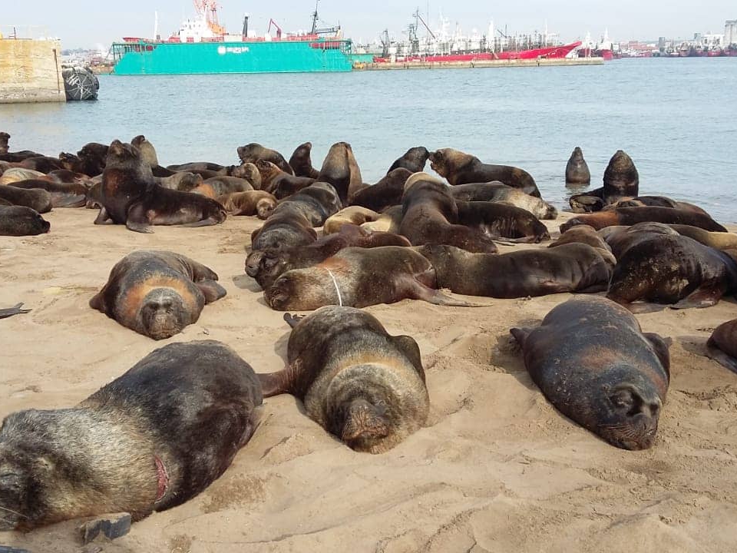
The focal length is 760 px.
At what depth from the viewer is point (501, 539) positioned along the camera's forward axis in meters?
3.14

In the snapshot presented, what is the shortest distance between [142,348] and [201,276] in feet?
5.79

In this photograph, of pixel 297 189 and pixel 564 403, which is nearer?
pixel 564 403

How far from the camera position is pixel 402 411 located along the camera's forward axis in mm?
4161

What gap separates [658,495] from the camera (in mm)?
3539

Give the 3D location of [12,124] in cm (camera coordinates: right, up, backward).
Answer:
(-1592, 682, -3311)

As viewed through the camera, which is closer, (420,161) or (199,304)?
(199,304)

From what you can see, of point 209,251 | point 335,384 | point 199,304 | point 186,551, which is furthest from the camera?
point 209,251

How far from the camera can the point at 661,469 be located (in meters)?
3.82

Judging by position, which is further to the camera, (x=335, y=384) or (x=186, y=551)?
(x=335, y=384)

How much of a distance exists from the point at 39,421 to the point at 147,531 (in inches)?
25.1

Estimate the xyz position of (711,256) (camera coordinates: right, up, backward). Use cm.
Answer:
(303, 17, -690)

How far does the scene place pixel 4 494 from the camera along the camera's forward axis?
282 cm

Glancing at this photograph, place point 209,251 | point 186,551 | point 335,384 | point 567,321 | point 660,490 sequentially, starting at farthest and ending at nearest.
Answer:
point 209,251 > point 567,321 > point 335,384 > point 660,490 > point 186,551

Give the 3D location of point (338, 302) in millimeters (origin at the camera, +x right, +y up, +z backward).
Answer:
(-256, -215, -6335)

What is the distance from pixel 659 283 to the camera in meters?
6.54

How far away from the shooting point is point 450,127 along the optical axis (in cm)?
2855

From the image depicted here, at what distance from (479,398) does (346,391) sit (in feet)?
3.00

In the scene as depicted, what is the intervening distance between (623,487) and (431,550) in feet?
3.59

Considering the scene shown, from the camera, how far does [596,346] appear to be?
4.69 meters

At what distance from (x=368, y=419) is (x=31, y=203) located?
8575 mm

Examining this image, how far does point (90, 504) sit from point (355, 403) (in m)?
1.48

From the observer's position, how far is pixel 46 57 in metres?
45.1
